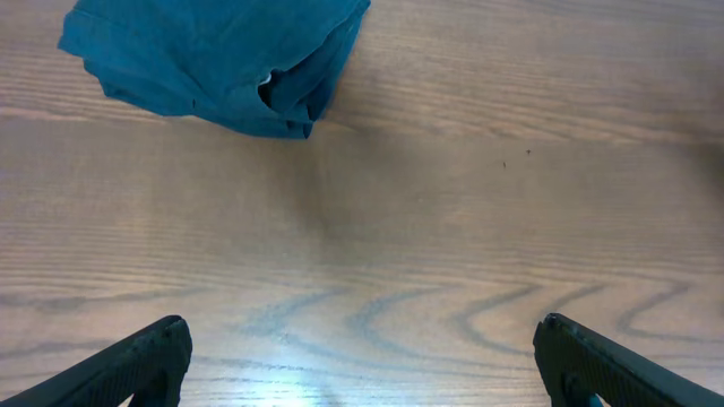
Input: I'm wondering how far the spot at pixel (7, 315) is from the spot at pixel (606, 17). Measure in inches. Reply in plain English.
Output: A string stretched from the spot at pixel (606, 17) to the spot at pixel (7, 315) would measure 31.5 inches.
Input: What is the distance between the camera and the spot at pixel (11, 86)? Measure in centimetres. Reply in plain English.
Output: The range from the camera to the spot at pixel (11, 86) is 40.1 centimetres.
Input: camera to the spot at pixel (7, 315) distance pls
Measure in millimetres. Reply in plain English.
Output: Relative to the camera, the spot at pixel (7, 315) sits at a depth of 351 millimetres.
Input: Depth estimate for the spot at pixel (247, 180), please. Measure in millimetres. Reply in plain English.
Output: From the lens, the spot at pixel (247, 180) is about 407 millimetres away.
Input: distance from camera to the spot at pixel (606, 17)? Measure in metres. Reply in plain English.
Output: From the viewpoint of this photo, the spot at pixel (606, 17) is 0.517 metres away.
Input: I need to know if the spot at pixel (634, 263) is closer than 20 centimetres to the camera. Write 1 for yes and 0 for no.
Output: 0
